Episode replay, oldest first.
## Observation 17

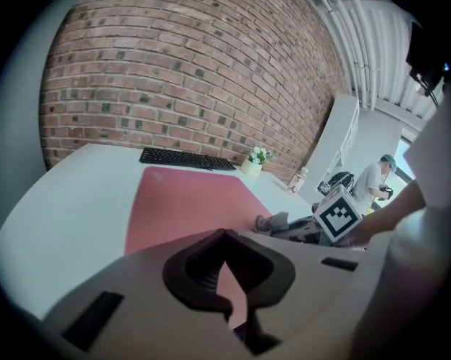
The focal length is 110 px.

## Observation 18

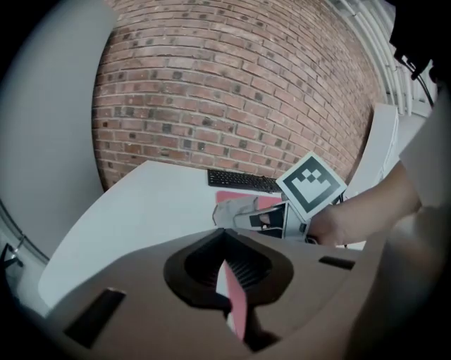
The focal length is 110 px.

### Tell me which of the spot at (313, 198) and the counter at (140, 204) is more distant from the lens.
counter at (140, 204)

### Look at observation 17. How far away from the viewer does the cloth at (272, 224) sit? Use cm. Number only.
24.2

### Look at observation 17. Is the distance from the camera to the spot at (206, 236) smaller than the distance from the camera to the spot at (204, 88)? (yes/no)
Yes

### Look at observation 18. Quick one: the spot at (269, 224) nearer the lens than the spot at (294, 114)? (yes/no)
Yes

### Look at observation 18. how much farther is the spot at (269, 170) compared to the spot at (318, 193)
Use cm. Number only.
50.0

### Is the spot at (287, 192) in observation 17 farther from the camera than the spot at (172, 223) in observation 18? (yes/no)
Yes

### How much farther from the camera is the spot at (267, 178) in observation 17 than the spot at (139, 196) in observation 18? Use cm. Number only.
46.3

